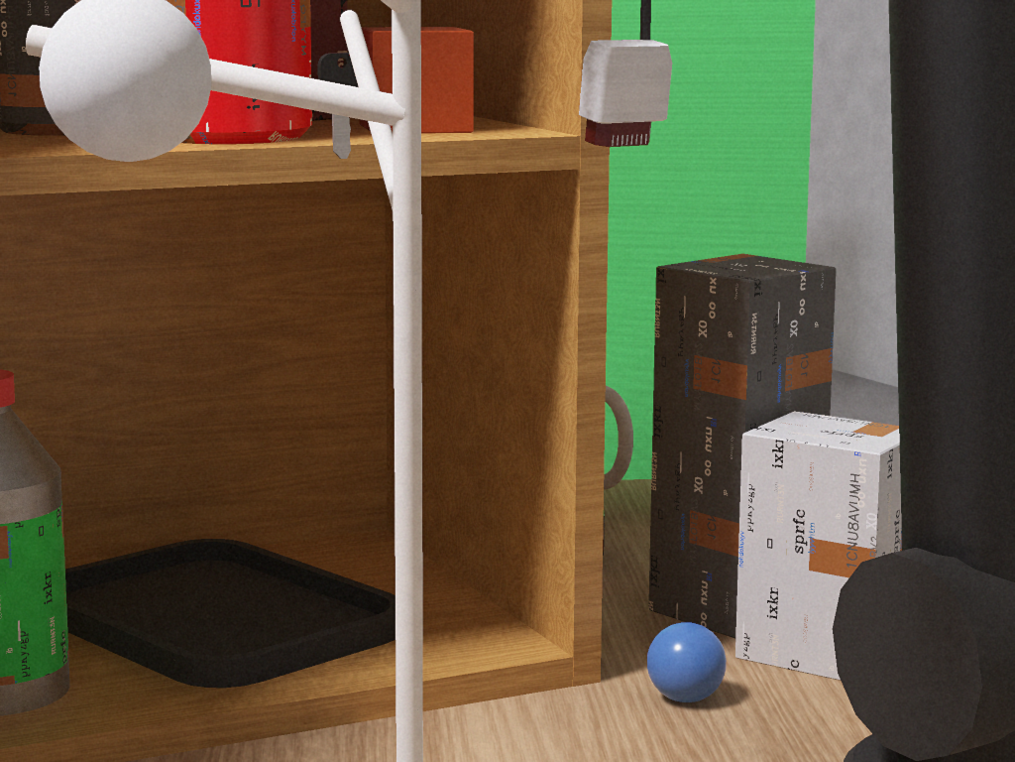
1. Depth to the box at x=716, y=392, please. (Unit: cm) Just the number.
108.8
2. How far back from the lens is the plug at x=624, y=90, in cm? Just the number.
67.2
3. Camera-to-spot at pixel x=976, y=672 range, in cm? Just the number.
77.5
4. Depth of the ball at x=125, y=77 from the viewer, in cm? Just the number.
48.7
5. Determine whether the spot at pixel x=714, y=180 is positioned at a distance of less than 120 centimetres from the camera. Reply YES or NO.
NO
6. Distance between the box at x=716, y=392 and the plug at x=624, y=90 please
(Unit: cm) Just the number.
43.4
